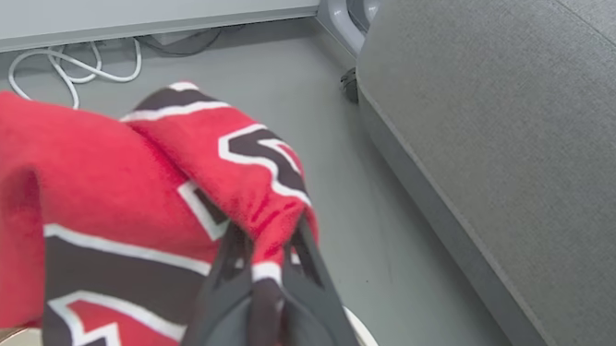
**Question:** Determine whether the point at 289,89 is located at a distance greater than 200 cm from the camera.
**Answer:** No.

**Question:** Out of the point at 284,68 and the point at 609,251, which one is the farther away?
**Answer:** The point at 284,68 sits farther back.

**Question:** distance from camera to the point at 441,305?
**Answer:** The camera is 56.7 cm from the point at 441,305.

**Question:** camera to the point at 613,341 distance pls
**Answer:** Looks like 36.5 cm.

